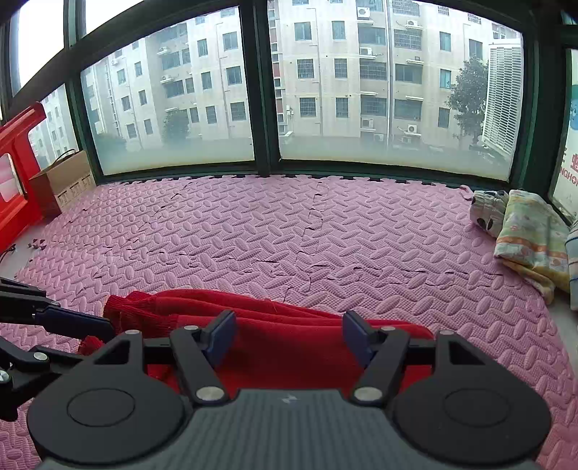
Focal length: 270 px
i need the depth for the surface at <147, 90>
Answer:
53.7 centimeters.
For my depth test, please say which of the surface at <494, 165> and the surface at <370, 212> is the farther object.
Answer:
The surface at <494, 165>.
Estimate the distance from the camera to the surface at <195, 213>.
Answer:
44.1 centimeters.
Which lies at the greater depth: the surface at <175, 48> or the surface at <468, 82>?
Answer:
The surface at <175, 48>.
Need depth of the surface at <130, 69> from the camera.
Answer:
49.8 centimeters.
what's the real distance the surface at <468, 82> to the surface at <195, 213>
Answer:
60.9 centimeters.
